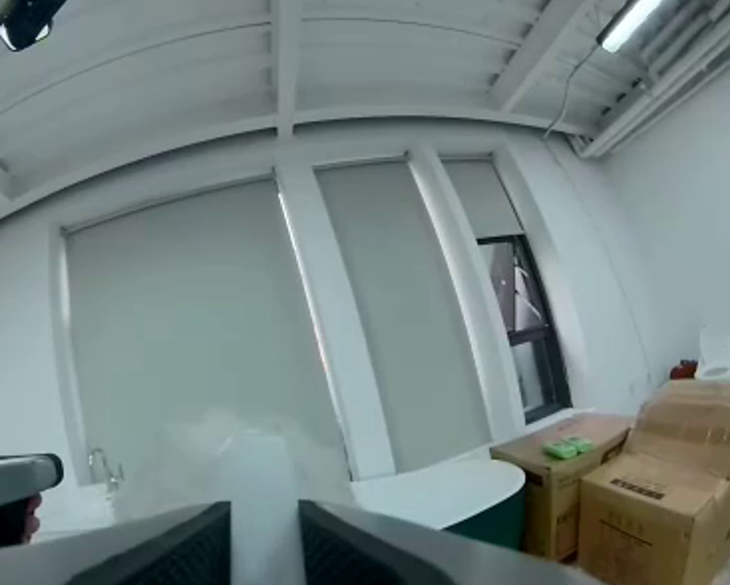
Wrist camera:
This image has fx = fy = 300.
* **farther object (the bathtub @ (440, 494) | the surface at (392, 237)):** the surface at (392, 237)
* **the surface at (424, 253) range from camera:** 2.10m
* **the surface at (546, 402) depth (from camera):** 2.31m
* **the surface at (243, 377) distance from viewpoint:** 1.48m
* **the surface at (136, 217) distance to camera:** 1.56m
* **the surface at (126, 195) depth from viewpoint:** 1.48m
* **depth of the surface at (205, 122):** 1.52m
